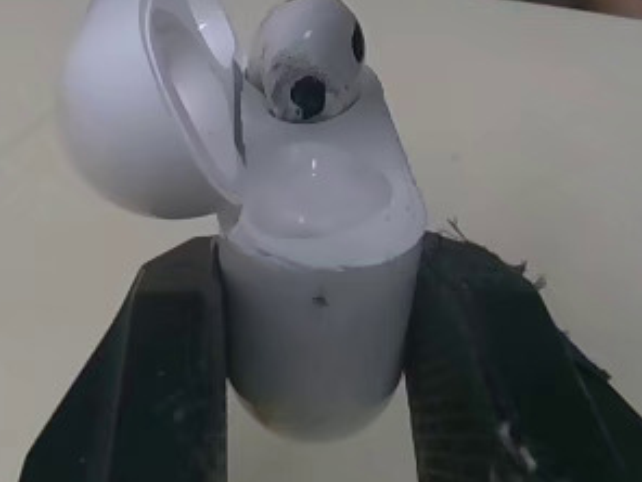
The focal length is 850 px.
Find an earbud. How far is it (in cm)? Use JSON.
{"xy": [309, 44], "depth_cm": 8.5}
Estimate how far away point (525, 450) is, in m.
0.06
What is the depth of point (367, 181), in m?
0.08
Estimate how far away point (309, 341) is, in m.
0.08
